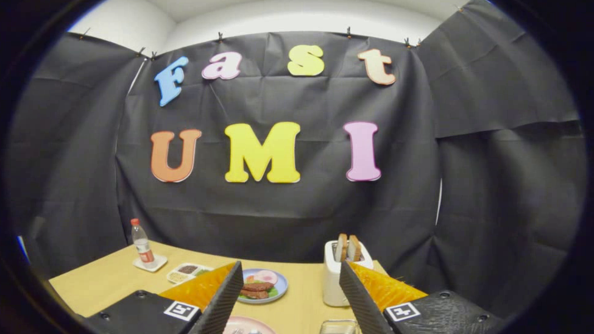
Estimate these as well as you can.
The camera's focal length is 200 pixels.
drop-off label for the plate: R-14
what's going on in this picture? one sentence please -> a gripper with orange fingers is held over a wooden table with food, a bottle and a toaster on it, in front of a black curtain with colorful letters.
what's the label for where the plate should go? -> the plate should go to R-14.
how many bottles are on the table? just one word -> one
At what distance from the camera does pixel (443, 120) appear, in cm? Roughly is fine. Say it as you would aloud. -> seventy-one centimetres
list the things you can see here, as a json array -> ["bottle with a red cap", "small tray of food", "blue-rimmed plate with food", "white toaster with bread", "table", "black curtain", "colorful letters", "gripper fingers"]
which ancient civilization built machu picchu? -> machu picchu was built by the inca.
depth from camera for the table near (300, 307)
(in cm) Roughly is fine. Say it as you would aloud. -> forty-one centimetres
